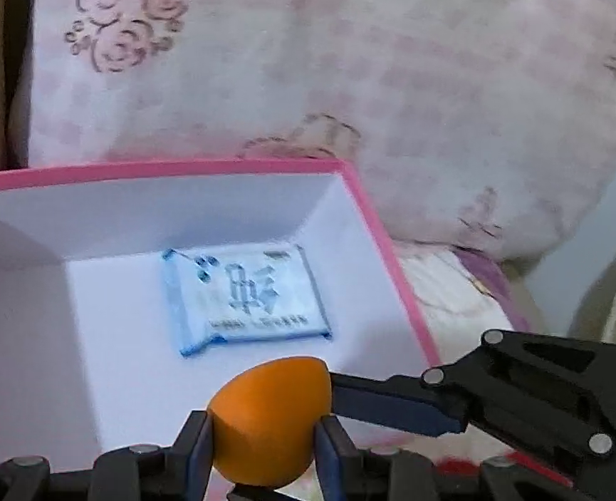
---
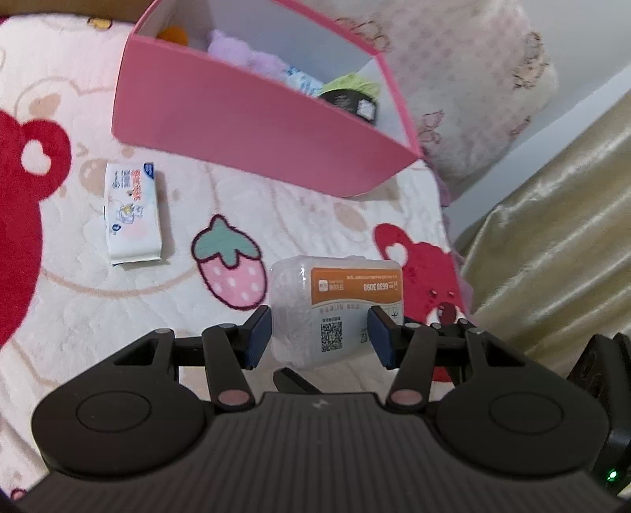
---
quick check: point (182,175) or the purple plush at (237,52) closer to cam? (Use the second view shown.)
Point (182,175).
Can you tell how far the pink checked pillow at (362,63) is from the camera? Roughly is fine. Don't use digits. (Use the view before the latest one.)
Thirty-five centimetres.
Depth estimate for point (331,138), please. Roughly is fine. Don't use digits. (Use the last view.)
Twenty-five centimetres.
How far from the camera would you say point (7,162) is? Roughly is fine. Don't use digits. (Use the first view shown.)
Thirty-four centimetres.
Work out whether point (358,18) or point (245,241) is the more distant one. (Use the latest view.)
Point (358,18).
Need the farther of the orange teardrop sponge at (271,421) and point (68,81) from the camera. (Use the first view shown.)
Point (68,81).
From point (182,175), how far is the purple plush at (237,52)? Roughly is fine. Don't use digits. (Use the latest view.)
Seventeen centimetres.
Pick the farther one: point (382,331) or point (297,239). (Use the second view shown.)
Point (297,239).
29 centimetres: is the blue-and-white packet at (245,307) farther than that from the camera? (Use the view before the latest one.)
Yep.
